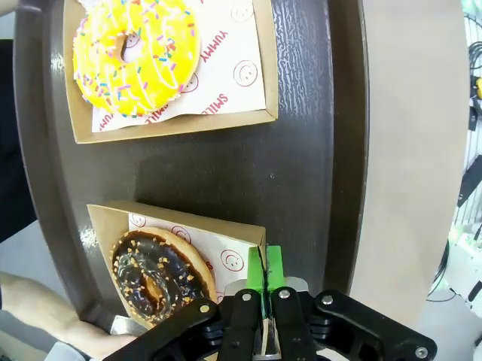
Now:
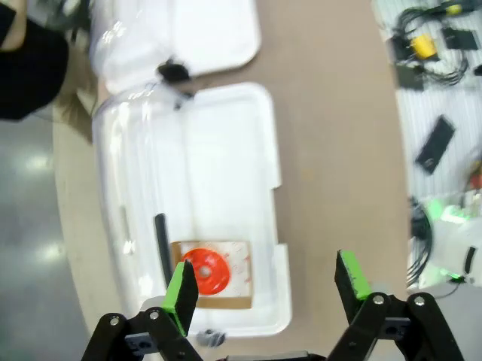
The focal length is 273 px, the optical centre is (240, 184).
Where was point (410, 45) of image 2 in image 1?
[476, 87]
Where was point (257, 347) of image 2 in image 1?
hidden
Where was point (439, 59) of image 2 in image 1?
out of view
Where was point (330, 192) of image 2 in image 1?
[391, 238]
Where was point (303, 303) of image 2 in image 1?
hidden
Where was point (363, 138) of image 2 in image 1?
[430, 194]
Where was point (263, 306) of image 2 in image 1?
hidden
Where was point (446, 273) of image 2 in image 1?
[448, 284]
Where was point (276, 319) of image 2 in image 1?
hidden
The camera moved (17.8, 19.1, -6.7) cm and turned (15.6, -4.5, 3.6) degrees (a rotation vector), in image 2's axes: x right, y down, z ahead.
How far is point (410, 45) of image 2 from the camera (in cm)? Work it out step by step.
In image 1: (476, 87)
Lens distortion: too large to triangulate
Depth ≈ 52.9 cm
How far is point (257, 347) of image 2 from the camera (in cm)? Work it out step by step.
In image 1: hidden, so can't triangulate
Depth ≈ 49.4 cm
